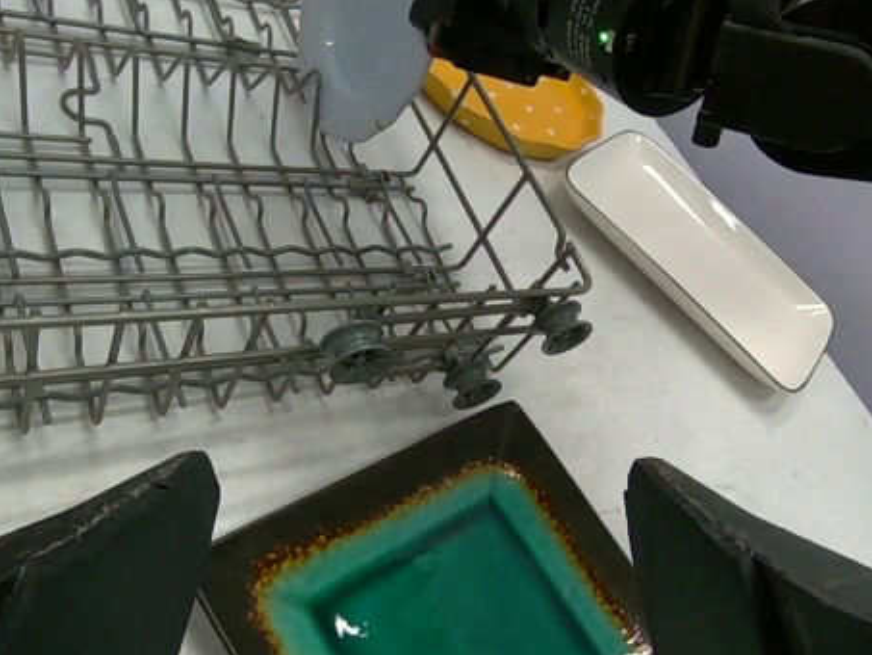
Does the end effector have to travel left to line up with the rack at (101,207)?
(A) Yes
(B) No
A

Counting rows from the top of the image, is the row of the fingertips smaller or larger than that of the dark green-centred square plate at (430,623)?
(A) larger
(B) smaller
B

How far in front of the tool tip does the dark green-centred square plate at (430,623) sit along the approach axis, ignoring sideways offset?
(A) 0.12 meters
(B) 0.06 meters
B

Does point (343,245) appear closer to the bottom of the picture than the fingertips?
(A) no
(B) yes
A

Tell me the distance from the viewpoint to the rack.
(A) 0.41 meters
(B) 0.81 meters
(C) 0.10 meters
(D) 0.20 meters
A

